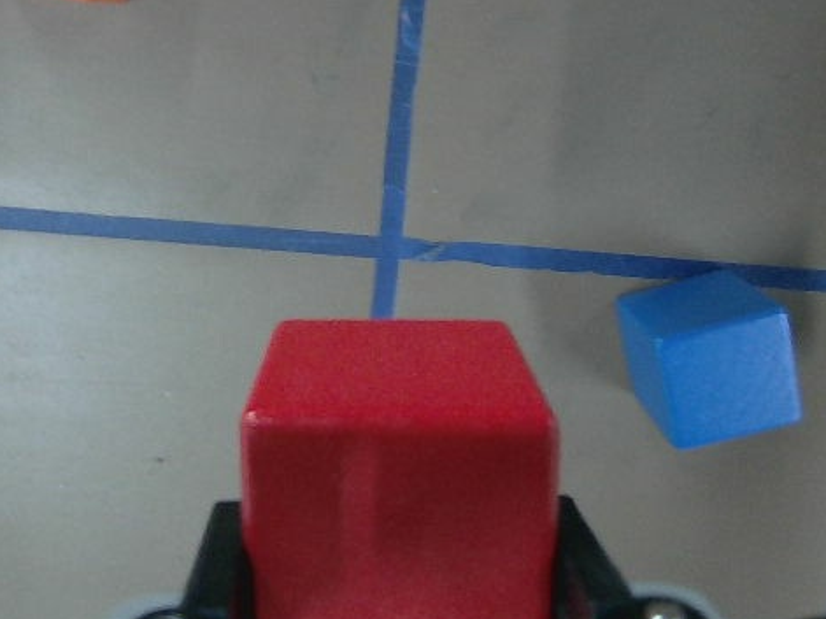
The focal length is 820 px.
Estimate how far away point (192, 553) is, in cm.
38.8
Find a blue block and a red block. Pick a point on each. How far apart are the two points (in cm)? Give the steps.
Blue block: pixel (705, 341), depth: about 30.3 cm
Red block: pixel (398, 441), depth: about 12.9 cm
Offset in the image plane: about 12.9 cm
Depth offset = 30.3 - 12.9 = 17.4 cm
Total distance = sqrt(offset in the image plane^2 + depth offset^2) = sqrt(12.9^2 + 17.4^2) = 21.7 cm
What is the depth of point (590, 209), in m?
0.342
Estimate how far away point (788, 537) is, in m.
0.383
